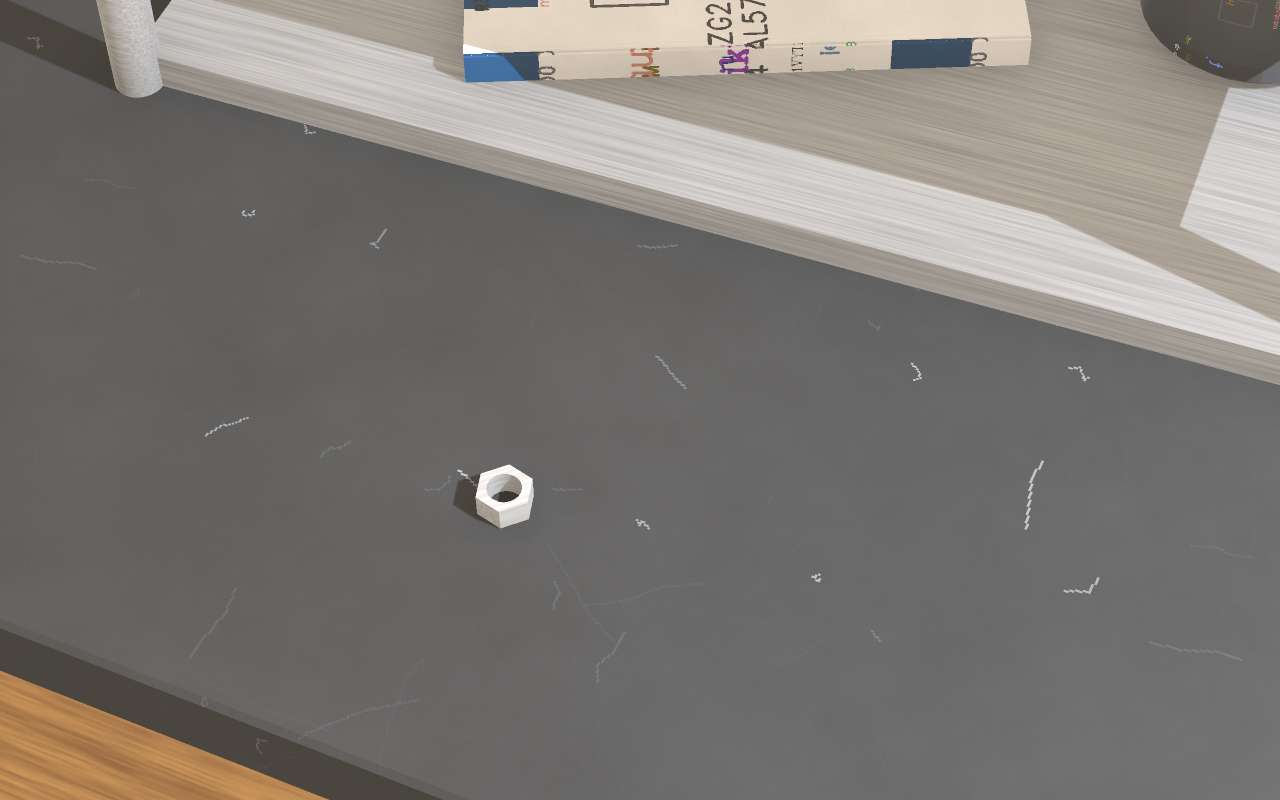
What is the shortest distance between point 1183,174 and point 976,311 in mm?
87

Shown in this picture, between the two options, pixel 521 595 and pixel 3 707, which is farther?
pixel 3 707

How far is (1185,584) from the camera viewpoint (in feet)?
2.67

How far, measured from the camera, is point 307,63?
3.106 ft

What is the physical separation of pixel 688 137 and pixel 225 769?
2.839ft

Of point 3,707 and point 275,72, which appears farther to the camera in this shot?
point 3,707

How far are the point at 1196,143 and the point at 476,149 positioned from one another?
24.1cm

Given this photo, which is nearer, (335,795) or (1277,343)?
(335,795)

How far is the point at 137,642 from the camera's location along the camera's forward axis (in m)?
0.81

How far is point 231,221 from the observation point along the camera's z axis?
36.12 inches

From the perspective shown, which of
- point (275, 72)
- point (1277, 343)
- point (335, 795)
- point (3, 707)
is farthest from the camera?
point (3, 707)

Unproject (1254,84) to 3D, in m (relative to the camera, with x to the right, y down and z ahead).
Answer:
(0.209, -0.107, 0.932)

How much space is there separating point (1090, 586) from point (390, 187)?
0.907 feet

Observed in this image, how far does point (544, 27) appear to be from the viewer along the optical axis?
36.93 inches

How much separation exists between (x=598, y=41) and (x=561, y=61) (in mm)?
14

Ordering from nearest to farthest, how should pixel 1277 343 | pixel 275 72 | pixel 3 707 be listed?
pixel 1277 343
pixel 275 72
pixel 3 707

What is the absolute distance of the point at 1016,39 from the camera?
0.93 m

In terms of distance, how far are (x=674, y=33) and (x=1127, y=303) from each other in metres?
0.18

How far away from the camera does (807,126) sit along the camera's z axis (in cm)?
92.3

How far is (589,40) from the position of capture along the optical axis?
3.062 feet

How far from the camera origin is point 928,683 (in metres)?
0.79

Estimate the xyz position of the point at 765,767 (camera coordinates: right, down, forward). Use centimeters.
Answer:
(3.6, 10.4, 77.7)

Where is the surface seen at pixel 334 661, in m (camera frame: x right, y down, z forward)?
(-0.090, 0.077, 0.803)
